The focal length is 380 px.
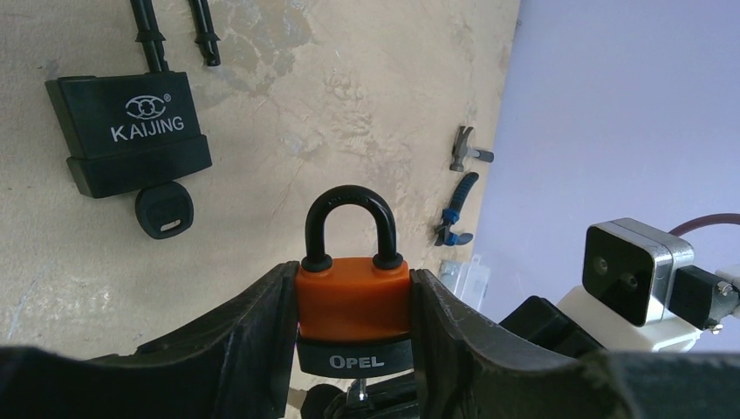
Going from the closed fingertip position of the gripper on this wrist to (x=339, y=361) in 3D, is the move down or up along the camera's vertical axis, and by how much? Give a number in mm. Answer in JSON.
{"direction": "down", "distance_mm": 28}

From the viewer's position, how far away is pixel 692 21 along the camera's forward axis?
568 mm

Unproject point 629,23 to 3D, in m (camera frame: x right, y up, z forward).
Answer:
(0.418, 0.312, 0.610)

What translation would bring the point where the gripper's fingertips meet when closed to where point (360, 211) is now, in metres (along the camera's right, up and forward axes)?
(-0.007, 0.025, 0.219)

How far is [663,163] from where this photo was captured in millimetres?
585

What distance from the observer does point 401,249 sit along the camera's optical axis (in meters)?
0.459

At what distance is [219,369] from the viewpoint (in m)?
0.066

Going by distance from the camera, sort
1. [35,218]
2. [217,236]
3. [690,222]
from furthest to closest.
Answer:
[690,222] > [217,236] > [35,218]

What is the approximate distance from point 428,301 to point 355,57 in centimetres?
26.1

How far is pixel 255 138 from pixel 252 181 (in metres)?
0.028

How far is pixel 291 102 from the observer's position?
26.5cm

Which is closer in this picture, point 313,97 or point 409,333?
point 409,333

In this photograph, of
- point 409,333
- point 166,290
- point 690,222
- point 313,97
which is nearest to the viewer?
point 409,333

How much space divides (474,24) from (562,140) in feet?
0.935

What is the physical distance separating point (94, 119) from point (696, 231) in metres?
0.731

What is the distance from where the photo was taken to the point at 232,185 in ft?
0.783

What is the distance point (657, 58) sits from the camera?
0.590m

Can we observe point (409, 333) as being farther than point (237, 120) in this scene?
No

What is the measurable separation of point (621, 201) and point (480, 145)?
0.825 feet

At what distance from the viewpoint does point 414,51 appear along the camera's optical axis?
1.276 feet

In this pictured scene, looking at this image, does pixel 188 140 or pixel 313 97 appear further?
pixel 313 97

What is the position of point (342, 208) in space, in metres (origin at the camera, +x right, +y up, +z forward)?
(-0.030, 0.004, 0.342)

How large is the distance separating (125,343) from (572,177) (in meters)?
0.674

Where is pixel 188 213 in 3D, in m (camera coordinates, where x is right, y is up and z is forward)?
(-0.099, 0.000, 0.198)

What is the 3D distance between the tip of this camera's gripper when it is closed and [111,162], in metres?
0.113

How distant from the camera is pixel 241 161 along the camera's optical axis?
0.241 m

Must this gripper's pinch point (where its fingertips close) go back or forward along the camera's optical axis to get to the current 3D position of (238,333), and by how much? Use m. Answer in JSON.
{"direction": "back", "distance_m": 0.068}
